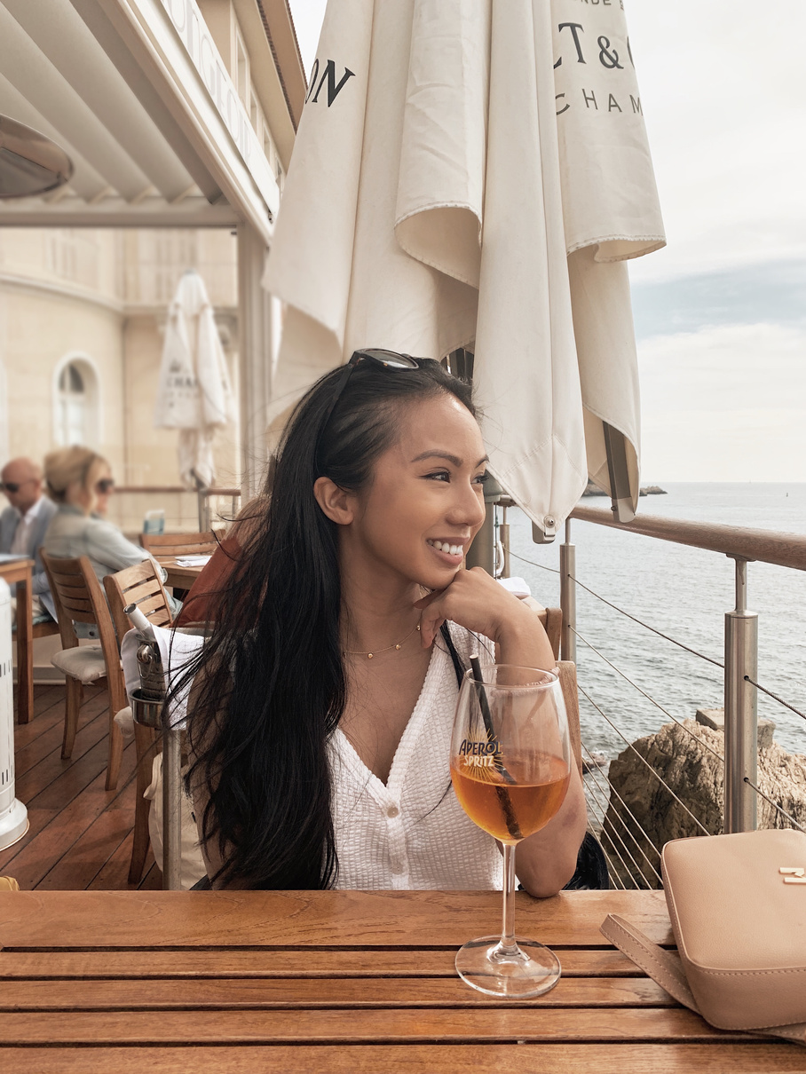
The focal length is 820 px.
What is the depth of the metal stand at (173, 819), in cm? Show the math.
Endpoints: (172, 729), (172, 889)
True span ≈ 22.8 cm
Span in pixels = 889 - 729 = 160 px
Distance from the camera = focal length × true span / span in pixels = 820 × 22.8 / 160 = 116.8 cm
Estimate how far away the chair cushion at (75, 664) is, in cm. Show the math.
Endpoints: (51, 662), (105, 662)
True span ≈ 21.3 cm
Span in pixels = 105 - 51 = 54 px
Distance from the camera = focal length × true span / span in pixels = 820 × 21.3 / 54 = 323.4 cm
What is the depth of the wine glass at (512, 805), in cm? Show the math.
Endpoints: (510, 664), (510, 997)
True span ≈ 24.1 cm
Span in pixels = 997 - 664 = 333 px
Distance from the camera = focal length × true span / span in pixels = 820 × 24.1 / 333 = 59.3 cm
